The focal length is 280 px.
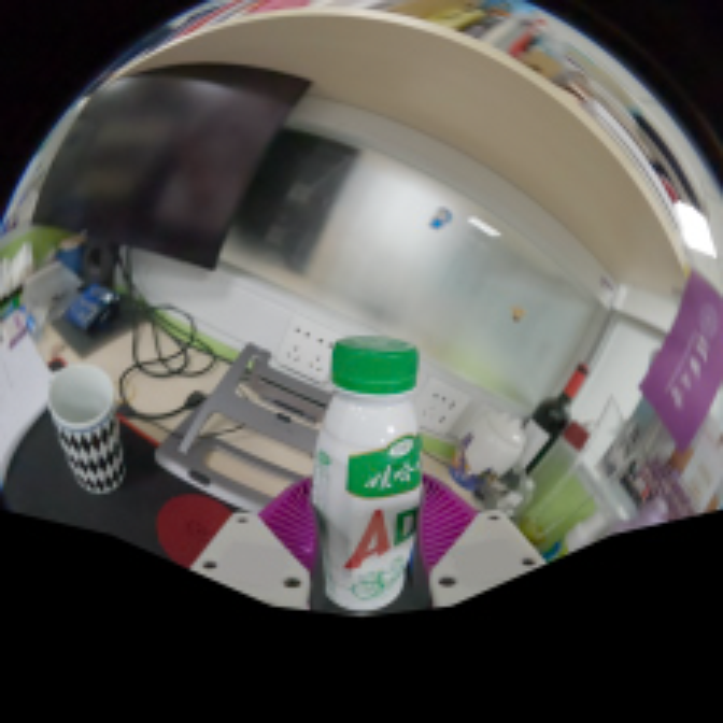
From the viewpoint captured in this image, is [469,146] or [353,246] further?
[353,246]

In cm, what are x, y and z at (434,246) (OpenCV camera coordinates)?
(10.8, -17.3, 39.9)

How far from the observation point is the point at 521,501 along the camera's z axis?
346 mm

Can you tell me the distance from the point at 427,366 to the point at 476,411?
125 millimetres

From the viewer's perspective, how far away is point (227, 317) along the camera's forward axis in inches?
16.62

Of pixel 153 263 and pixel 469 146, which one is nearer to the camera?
pixel 469 146

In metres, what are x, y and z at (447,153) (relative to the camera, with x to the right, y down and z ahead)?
(0.123, -0.303, 0.316)

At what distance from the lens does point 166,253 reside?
31.5cm

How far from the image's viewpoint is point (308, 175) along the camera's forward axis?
35.8 centimetres

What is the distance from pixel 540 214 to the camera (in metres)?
0.339

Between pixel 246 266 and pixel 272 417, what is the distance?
0.255 meters

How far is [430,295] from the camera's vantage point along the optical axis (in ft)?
1.405

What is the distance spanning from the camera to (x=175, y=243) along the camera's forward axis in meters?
0.312

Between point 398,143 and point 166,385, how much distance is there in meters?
0.478

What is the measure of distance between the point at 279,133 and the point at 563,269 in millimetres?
505

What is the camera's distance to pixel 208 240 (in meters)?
0.323

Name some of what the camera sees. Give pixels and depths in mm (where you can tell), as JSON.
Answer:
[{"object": "white paper cup", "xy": [88, 427]}, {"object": "white plastic bottle", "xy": [369, 479], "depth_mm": 97}, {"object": "desk", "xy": [240, 459], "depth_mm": 290}, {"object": "purple box", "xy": [685, 382]}, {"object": "dark monitor", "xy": [162, 162]}]

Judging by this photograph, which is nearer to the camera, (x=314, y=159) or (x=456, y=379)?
(x=314, y=159)
